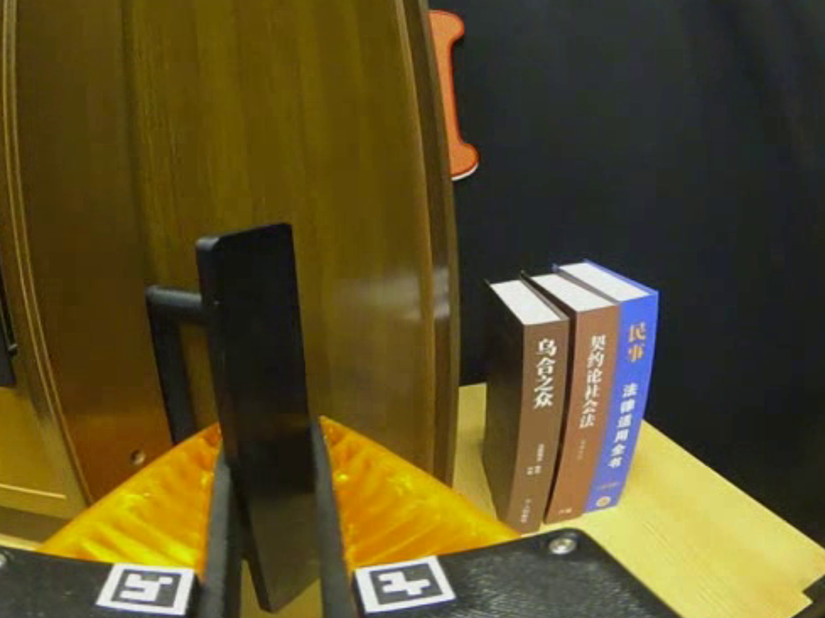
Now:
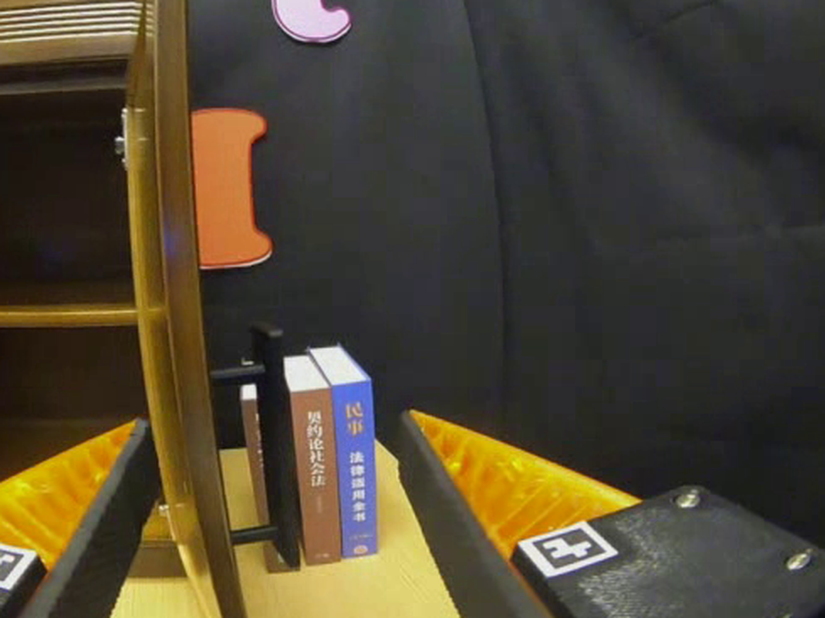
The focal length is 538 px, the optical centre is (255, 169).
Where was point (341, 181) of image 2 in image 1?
[551, 91]
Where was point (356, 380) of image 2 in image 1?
[639, 297]
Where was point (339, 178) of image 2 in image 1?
[549, 87]
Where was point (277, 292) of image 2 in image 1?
[490, 214]
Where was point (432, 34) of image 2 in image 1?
out of view
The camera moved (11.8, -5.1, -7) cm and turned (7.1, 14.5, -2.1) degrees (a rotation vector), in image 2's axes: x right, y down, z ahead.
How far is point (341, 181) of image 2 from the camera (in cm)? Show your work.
Match in image 1: (551, 91)
Lens distortion: too large to triangulate
Depth by eye: about 94.4 cm
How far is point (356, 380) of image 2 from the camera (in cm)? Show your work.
Match in image 1: (639, 297)
Lens distortion: too large to triangulate
Depth by eye: about 45.6 cm
